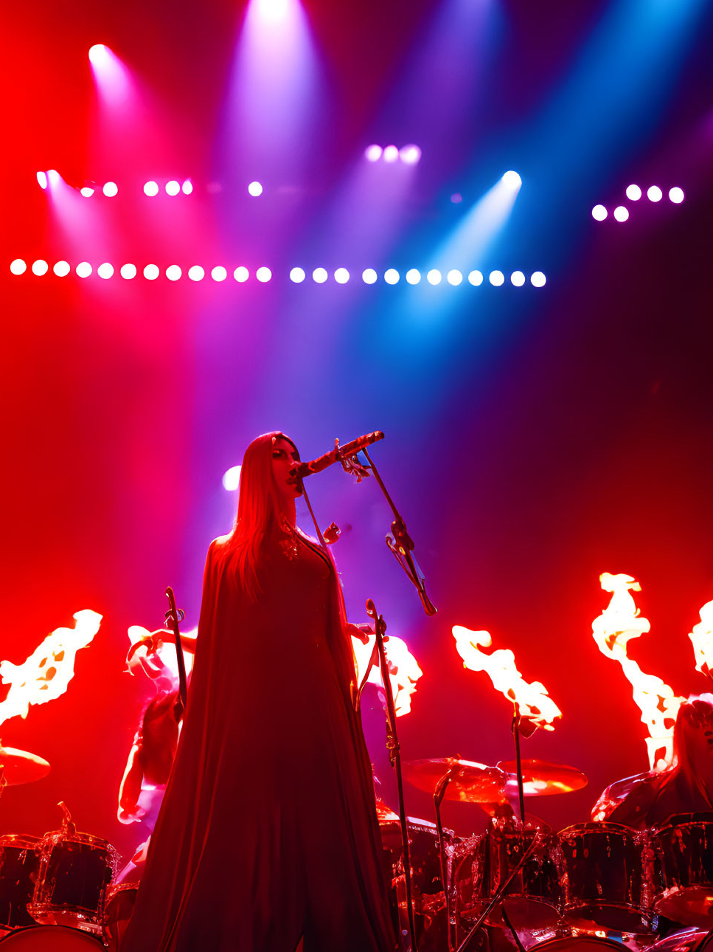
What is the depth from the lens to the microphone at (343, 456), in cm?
304.3
